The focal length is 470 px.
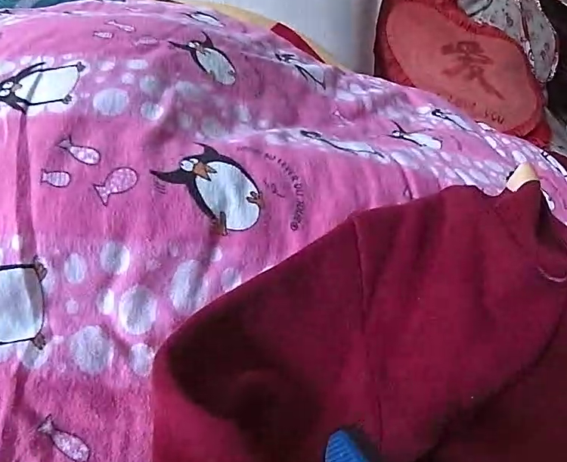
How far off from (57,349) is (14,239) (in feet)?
0.165

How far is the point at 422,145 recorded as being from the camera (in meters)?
0.374

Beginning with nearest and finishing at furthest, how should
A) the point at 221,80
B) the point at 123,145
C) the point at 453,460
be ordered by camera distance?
the point at 453,460
the point at 123,145
the point at 221,80

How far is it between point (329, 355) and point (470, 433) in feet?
0.257

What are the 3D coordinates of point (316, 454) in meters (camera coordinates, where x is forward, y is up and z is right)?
(0.153, -0.078, 0.015)

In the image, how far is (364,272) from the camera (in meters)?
0.221

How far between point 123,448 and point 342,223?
14.7 centimetres

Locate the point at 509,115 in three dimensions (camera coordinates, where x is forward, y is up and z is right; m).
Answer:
(0.772, 0.218, 0.426)

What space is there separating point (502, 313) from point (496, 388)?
38 millimetres

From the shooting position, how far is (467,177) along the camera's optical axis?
329 mm

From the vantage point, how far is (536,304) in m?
0.219

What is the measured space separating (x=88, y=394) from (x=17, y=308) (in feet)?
0.159

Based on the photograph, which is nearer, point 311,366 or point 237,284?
point 311,366

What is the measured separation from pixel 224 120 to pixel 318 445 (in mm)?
191

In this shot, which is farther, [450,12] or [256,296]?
[450,12]

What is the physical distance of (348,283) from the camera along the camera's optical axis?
215mm

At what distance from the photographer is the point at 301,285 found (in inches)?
8.12

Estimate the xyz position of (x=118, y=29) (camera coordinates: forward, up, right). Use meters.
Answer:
(0.280, 0.139, -0.102)

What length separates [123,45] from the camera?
0.886 feet

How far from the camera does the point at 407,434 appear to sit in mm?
170

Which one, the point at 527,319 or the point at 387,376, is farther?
the point at 527,319

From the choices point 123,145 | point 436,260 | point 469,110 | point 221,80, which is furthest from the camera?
point 469,110

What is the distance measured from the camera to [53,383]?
0.159m
